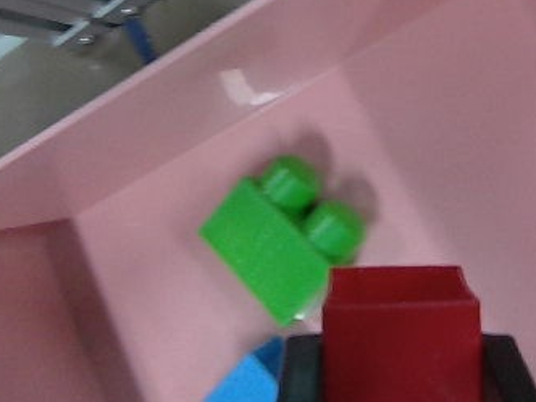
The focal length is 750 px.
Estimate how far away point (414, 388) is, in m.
0.134
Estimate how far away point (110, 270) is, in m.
0.414
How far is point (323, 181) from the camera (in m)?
0.374
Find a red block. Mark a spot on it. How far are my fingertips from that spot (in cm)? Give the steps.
Where the fingertips would meet: at (399, 380), depth ~ 16.0 cm
Red block: at (399, 326), depth ~ 13.5 cm
Forward = object depth - fingertip depth = 13.5 - 16.0 = -2.5 cm
Right of the fingertips ~ -0.2 cm
Down from the fingertips ~ -1.9 cm
Distance = sqrt(forward**2 + right**2 + down**2) = sqrt((-2.5)**2 + (-0.2)**2 + (-1.9)**2) = 3.1 cm
